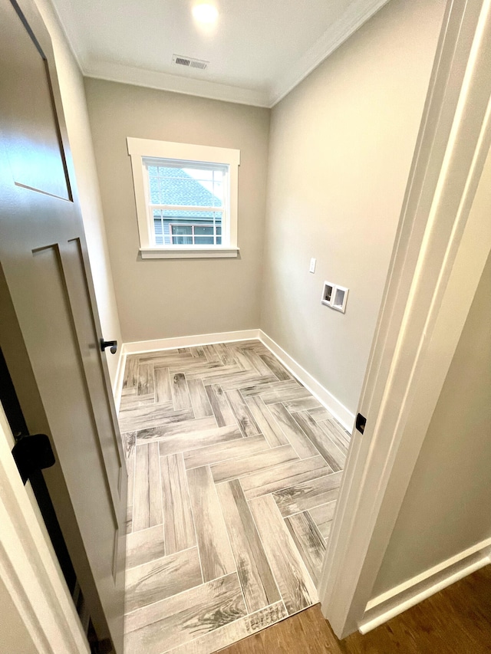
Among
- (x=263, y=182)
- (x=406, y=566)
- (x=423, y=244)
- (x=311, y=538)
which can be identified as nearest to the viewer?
(x=423, y=244)

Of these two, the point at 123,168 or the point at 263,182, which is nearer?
the point at 123,168

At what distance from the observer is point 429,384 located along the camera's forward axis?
0.60 meters

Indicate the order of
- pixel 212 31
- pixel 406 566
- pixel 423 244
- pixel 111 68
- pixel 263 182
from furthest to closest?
pixel 263 182, pixel 111 68, pixel 212 31, pixel 406 566, pixel 423 244

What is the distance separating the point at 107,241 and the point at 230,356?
1.75m

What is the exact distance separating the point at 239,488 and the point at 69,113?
8.15 feet

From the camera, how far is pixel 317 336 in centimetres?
230

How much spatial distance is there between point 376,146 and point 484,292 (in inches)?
56.3

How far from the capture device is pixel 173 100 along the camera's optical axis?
2375 mm

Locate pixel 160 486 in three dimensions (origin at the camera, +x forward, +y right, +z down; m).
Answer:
(1.53, -0.50, 0.95)

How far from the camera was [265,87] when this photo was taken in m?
2.46

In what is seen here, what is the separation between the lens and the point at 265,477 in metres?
1.59

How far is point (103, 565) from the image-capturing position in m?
0.79

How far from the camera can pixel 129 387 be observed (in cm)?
240

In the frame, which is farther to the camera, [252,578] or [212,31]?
[212,31]

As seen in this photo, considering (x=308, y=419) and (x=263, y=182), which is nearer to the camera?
(x=308, y=419)

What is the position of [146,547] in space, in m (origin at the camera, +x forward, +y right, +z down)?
(1.24, -0.47, 1.06)

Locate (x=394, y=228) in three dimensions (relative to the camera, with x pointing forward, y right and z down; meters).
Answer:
(1.48, 0.86, -0.57)

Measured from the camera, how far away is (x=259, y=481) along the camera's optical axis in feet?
5.12

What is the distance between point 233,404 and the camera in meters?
2.21

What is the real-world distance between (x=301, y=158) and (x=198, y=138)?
107 centimetres

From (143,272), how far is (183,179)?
42.2 inches

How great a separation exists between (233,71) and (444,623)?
3672 millimetres
